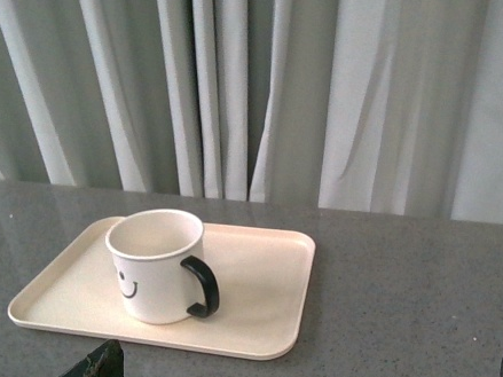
In this image, the mug sits on the gripper's left.
Along the tool axis, the mug sits beyond the tool tip by 28.4 cm.
